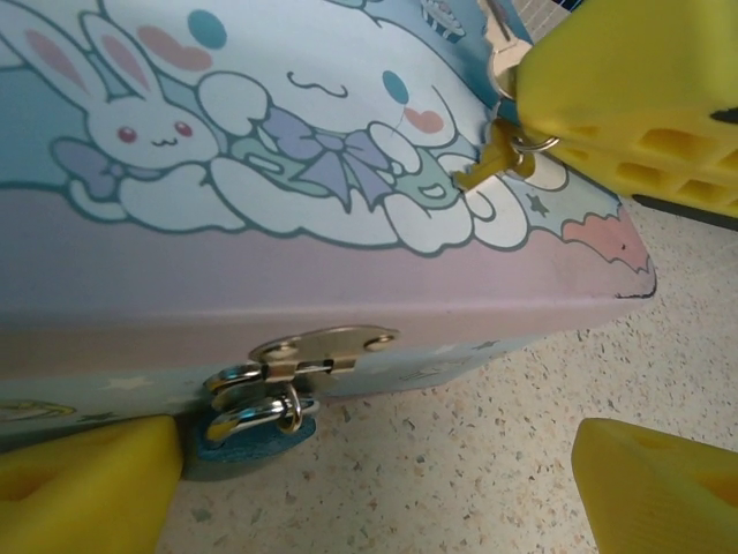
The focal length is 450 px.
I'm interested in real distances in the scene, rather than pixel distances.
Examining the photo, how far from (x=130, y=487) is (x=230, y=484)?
34 mm

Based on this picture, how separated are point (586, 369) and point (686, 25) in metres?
0.161

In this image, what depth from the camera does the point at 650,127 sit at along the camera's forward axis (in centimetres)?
7.6

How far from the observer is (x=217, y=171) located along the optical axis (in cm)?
5.5

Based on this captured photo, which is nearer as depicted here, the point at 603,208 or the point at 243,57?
the point at 243,57

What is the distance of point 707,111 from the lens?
6.7 cm

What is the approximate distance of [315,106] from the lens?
0.226ft

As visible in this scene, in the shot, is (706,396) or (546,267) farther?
(706,396)

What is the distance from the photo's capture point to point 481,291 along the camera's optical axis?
0.226ft

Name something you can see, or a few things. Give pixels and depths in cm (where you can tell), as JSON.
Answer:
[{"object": "padlock", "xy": [248, 429]}, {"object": "speckled table", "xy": [461, 462], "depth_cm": 14.2}, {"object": "pale blue tin", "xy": [346, 139], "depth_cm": 6.9}, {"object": "key", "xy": [494, 169], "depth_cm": 8.4}, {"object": "hasp", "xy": [323, 346]}]

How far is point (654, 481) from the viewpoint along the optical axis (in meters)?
0.069

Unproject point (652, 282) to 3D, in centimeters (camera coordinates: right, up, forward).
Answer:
(6.3, -0.1, 9.8)

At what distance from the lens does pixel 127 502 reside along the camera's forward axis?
0.074m

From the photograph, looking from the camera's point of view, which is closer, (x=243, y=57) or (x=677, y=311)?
(x=243, y=57)

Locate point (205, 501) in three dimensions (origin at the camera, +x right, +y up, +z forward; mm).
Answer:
(-37, -52, 102)

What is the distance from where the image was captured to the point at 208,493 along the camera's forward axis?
4.05 inches

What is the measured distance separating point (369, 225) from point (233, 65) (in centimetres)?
3.0

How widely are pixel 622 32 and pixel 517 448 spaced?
130mm
